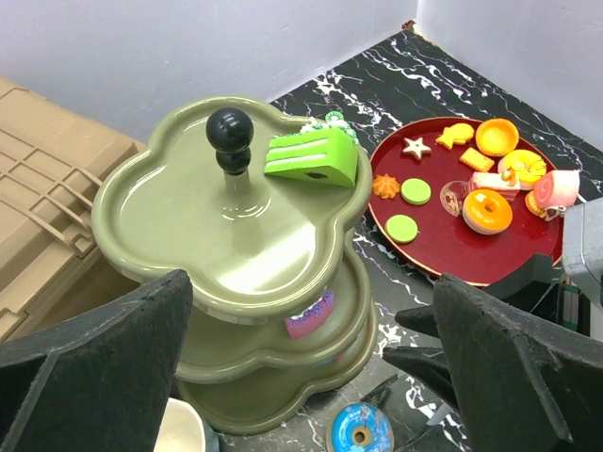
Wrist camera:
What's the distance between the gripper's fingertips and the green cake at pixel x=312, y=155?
6.0 inches.
